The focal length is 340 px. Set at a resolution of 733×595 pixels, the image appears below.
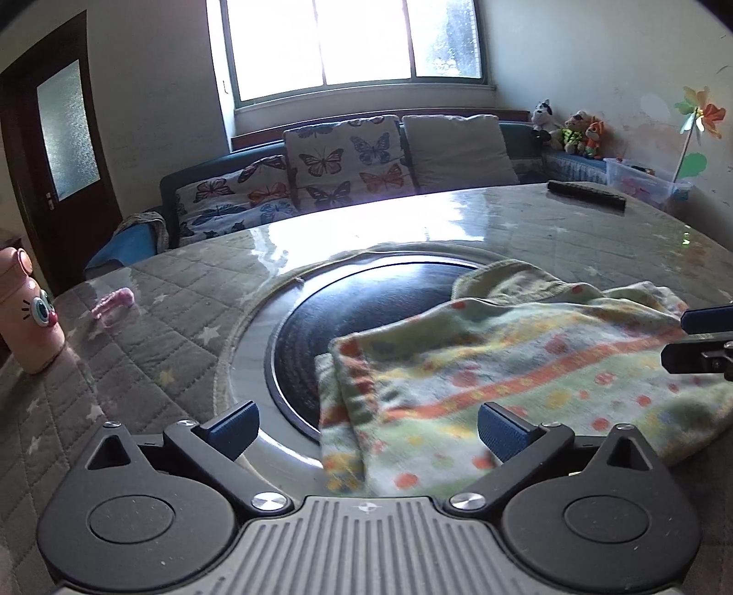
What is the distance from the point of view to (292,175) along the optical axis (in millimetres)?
1596

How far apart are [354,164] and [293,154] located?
1.030 feet

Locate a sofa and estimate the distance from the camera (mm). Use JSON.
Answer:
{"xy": [348, 170], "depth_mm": 1587}

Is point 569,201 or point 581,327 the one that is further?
point 569,201

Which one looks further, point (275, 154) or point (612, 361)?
point (275, 154)

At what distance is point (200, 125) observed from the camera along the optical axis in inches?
58.81

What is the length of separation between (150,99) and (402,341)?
2060 millimetres

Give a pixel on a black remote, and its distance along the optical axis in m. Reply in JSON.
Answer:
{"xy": [587, 195], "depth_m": 0.508}

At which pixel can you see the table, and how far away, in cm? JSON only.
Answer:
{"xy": [151, 330], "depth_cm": 30.8}

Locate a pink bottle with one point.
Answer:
(28, 311)

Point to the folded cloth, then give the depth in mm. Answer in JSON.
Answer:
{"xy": [527, 380], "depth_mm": 182}

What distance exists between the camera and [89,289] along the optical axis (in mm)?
442

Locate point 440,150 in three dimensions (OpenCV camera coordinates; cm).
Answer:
(38.7, -92.3, 164.2)

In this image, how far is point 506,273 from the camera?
29.1 centimetres

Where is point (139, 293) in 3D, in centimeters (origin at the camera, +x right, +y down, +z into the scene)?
(-31.3, -3.8, 38.8)

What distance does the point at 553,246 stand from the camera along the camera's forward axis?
35.9 centimetres

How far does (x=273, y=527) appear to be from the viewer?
0.157 feet

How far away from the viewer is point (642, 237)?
0.370m

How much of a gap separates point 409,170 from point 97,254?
1580mm

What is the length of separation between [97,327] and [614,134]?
2276mm

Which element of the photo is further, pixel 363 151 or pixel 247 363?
pixel 363 151

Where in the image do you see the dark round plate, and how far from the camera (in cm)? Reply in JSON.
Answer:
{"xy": [362, 316], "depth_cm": 28.9}

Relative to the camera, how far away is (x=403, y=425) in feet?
0.550
